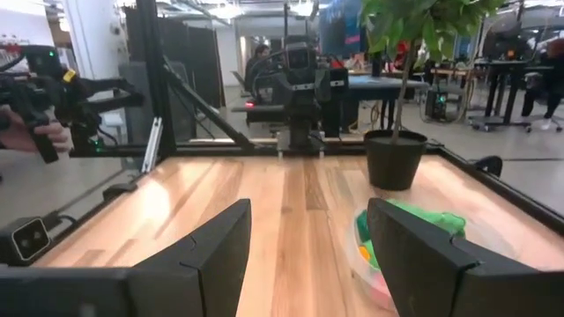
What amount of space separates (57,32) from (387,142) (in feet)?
14.967

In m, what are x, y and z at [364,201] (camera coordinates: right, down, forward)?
(0.148, 0.074, 0.521)

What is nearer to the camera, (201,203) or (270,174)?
(201,203)

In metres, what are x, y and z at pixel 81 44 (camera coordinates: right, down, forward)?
(-2.281, -1.317, 3.212)

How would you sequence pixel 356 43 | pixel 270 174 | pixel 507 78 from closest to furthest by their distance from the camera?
pixel 270 174, pixel 356 43, pixel 507 78

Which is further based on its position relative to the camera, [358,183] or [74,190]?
[74,190]

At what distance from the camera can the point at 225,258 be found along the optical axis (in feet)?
0.240

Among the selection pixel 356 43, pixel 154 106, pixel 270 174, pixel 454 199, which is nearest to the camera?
pixel 454 199

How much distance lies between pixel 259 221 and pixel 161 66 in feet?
1.613

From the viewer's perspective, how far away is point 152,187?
0.594 m

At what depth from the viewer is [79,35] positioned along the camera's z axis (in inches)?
125.41

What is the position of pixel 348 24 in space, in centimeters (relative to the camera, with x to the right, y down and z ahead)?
(25.1, -52.1, 108.8)

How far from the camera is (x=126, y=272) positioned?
1.41 inches

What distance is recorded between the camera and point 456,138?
3.871 metres

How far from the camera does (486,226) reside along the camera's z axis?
43.2 cm

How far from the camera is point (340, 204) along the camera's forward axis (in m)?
0.509

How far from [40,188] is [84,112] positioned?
2.536 metres

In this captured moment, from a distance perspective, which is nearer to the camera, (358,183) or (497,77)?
(358,183)

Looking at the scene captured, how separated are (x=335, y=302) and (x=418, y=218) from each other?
10.20 inches

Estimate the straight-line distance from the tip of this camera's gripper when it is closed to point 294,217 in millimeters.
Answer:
368

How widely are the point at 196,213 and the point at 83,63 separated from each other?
370.6 cm

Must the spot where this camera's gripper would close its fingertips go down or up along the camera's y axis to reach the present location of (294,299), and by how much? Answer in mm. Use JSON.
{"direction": "down", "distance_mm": 133}

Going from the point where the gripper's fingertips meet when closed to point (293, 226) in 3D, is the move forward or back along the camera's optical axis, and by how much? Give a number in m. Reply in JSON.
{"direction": "forward", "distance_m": 0.338}

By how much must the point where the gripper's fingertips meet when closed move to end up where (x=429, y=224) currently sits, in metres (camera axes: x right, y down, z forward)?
(0.032, 0.000, -0.027)

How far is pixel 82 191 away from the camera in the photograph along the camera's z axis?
2.545 meters

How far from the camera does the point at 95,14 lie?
3.330 metres

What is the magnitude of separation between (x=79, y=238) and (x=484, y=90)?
590.1cm
